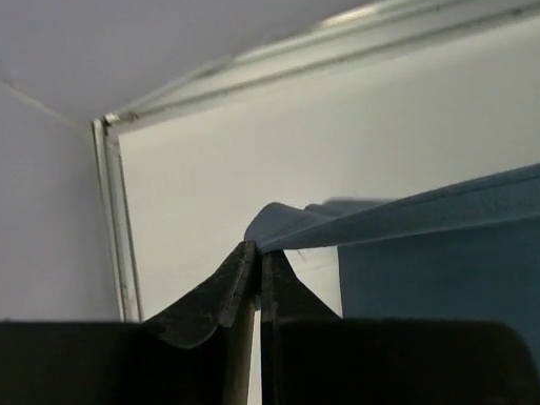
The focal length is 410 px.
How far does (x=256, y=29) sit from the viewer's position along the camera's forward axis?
44.4 cm

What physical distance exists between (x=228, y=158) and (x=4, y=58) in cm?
23.7

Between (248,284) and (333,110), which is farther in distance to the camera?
(333,110)

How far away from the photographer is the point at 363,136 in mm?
427

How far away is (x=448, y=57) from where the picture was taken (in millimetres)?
417

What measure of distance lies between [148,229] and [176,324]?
16.34 inches

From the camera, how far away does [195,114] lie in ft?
1.557

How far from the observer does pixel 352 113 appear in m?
0.433

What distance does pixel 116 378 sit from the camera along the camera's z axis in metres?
0.032

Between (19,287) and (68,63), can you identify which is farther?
(68,63)

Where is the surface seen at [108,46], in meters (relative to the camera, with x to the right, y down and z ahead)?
(-0.163, -0.158, 0.416)

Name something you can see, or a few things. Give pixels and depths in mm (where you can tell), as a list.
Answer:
- metal rail (112, 218): 491 mm
- cloth (470, 260)

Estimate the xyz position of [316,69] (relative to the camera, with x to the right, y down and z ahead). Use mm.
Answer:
(51, -144, 447)

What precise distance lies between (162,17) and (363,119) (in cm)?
22.2

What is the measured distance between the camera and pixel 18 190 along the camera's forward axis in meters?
0.409

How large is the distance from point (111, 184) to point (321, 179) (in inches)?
9.93

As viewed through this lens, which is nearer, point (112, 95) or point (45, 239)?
point (45, 239)

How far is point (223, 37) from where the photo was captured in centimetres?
44.5
